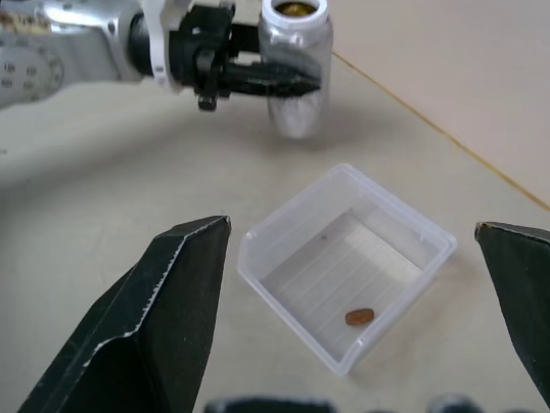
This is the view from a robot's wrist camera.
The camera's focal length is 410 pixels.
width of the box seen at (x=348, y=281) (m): 0.109
